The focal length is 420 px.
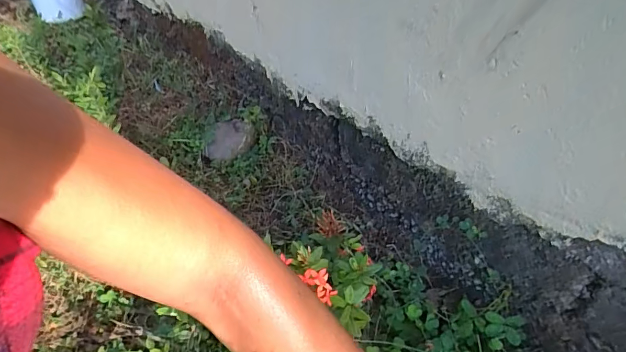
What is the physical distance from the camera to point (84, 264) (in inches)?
7.24

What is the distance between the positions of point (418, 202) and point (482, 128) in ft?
0.557

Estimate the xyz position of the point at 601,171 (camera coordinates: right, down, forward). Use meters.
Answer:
(0.245, -0.003, 0.356)

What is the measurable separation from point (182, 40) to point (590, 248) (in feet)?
3.055

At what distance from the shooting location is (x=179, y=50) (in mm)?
1057

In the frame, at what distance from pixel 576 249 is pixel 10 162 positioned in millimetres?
459

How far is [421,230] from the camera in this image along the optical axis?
60.7cm

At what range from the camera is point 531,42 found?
1.193 feet

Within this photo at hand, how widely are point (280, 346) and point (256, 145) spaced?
1.985ft

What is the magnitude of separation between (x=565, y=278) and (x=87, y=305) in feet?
1.990

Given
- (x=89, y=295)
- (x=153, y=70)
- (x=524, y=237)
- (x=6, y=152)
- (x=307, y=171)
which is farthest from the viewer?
(x=153, y=70)

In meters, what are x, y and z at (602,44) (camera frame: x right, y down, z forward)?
(0.223, -0.102, 0.325)

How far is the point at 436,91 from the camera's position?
472 millimetres

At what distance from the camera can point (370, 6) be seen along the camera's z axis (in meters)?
0.674

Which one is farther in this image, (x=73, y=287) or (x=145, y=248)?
(x=73, y=287)

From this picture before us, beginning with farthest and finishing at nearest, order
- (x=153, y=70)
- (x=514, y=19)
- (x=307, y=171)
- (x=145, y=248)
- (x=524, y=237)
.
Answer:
(x=153, y=70), (x=307, y=171), (x=524, y=237), (x=514, y=19), (x=145, y=248)

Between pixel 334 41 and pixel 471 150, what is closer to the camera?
pixel 471 150

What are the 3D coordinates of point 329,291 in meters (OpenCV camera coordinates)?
(0.014, 0.096, 0.347)

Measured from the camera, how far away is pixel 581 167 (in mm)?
368

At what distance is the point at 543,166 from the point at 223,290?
325mm

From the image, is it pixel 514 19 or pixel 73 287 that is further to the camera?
pixel 73 287

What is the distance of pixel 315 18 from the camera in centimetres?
69.3

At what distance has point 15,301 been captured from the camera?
0.146 meters
